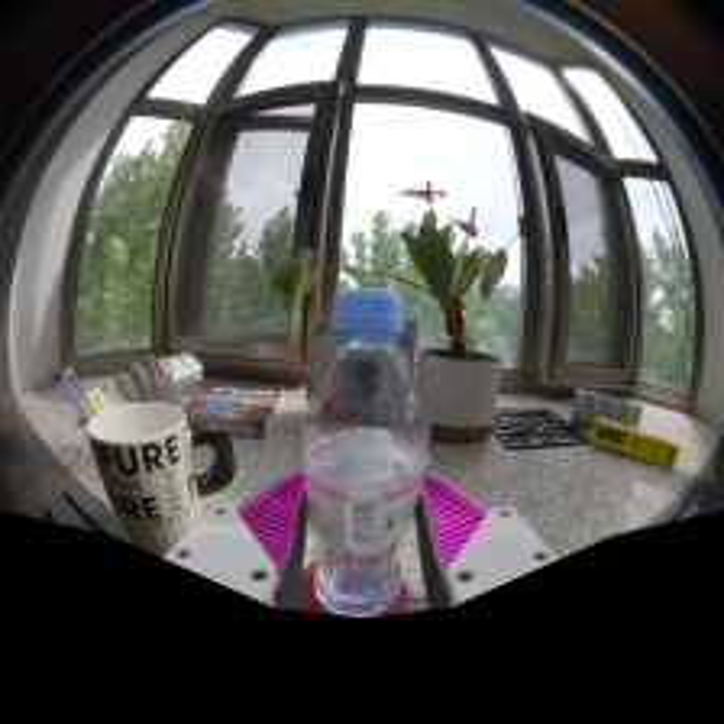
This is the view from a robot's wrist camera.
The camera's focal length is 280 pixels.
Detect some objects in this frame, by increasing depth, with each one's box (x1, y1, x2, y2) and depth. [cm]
1. potted plant: [272, 181, 533, 443], 45.9 cm
2. book: [184, 388, 284, 440], 50.2 cm
3. black plastic grid: [495, 410, 588, 449], 53.6 cm

